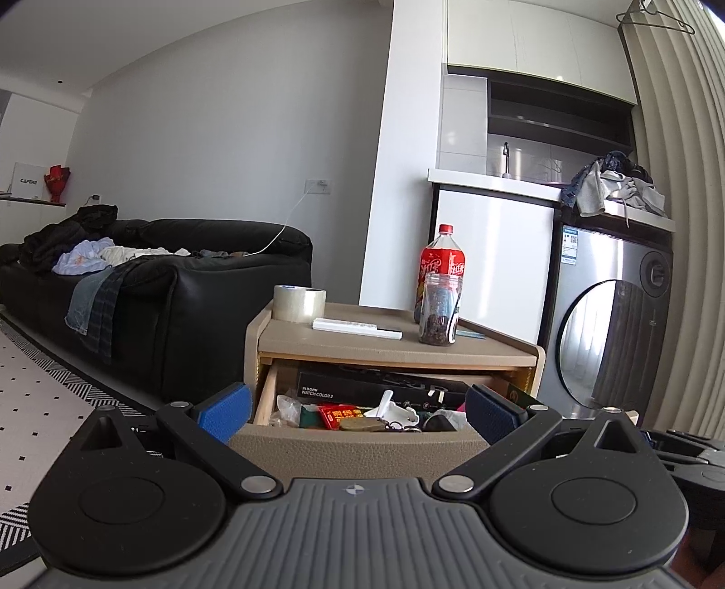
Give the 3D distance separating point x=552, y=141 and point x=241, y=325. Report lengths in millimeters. 1869 millimeters
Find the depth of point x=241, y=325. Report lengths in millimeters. 1152 millimeters
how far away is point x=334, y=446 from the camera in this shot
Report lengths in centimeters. 21.2 centimeters
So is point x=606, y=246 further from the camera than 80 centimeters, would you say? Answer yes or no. Yes
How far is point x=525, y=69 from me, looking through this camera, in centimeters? 129.1 centimeters
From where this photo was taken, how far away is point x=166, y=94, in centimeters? 219.5 centimeters
